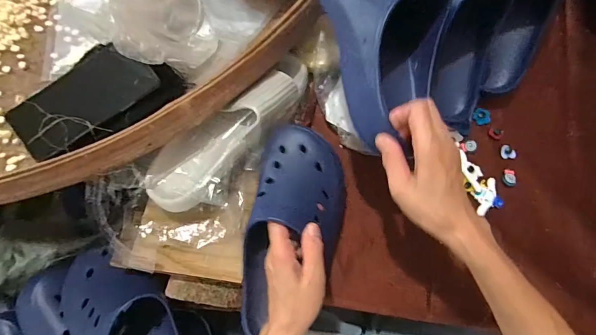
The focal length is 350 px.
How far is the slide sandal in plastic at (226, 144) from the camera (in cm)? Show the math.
Opposite edges: (146, 194), (307, 78)
Actual span ~ 25.1 cm
Apparent span = sqrt((307 - 146)**2 + (194 - 78)**2) = 198 px
Distance = focal length * actual span / apparent span = 350 * 25.1 / 198 = 44.4 cm
